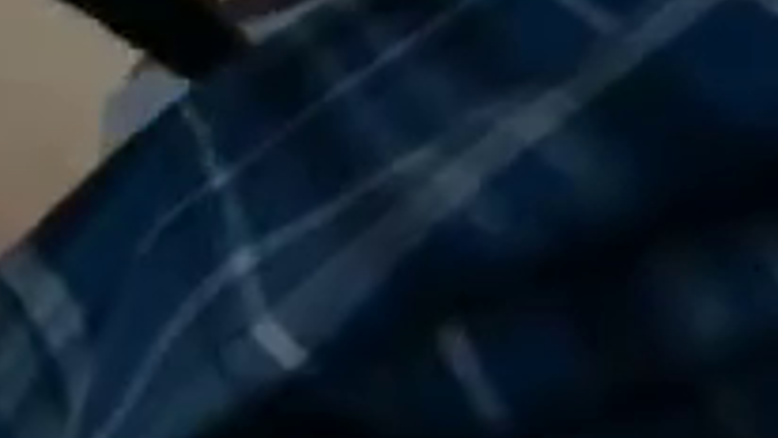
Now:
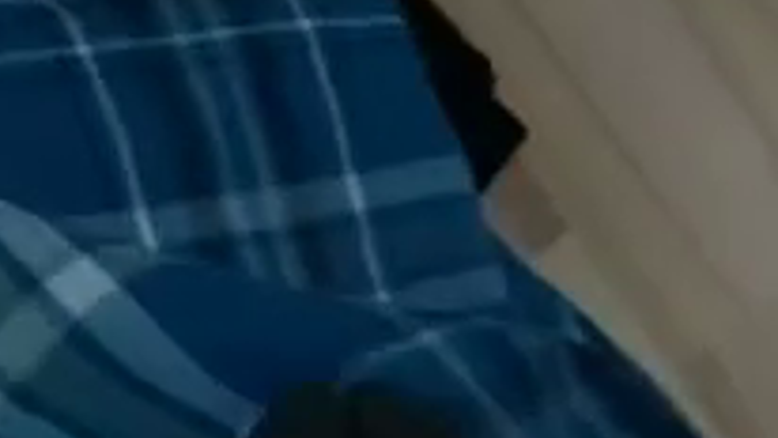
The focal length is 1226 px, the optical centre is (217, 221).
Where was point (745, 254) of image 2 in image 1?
out of view
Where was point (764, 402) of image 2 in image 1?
out of view
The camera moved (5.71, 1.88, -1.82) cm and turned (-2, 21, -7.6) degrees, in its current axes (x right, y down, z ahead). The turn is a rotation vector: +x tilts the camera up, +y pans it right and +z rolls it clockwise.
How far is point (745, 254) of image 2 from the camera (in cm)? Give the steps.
In image 1: out of view, so can't triangulate
Estimated depth ~ 35.9 cm
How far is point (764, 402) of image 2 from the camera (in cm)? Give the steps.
In image 1: out of view, so can't triangulate
Estimated depth ~ 35.7 cm
